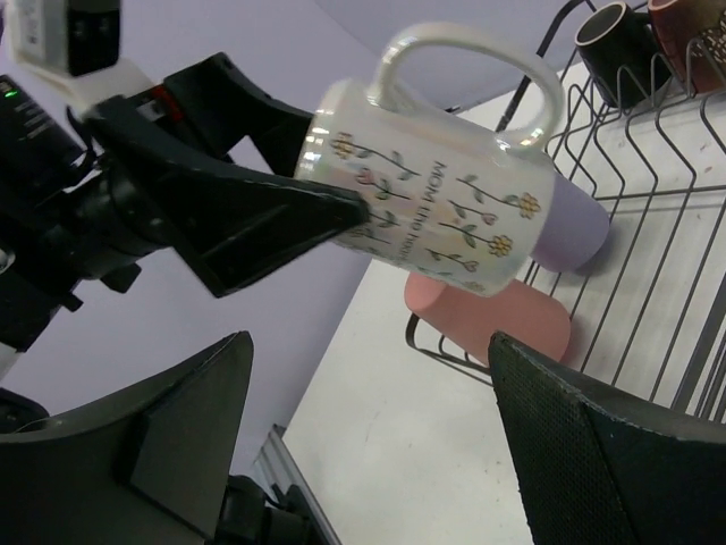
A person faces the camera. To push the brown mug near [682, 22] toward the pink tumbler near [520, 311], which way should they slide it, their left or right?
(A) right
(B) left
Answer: A
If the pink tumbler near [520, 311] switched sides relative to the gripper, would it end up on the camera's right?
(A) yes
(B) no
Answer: B
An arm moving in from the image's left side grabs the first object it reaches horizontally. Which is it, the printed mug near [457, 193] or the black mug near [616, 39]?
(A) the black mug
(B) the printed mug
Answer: B
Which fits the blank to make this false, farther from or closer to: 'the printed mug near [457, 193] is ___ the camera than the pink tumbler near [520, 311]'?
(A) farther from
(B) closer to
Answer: A
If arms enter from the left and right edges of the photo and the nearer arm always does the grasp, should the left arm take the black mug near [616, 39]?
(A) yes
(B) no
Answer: B
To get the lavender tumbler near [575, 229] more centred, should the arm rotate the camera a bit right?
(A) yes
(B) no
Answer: A
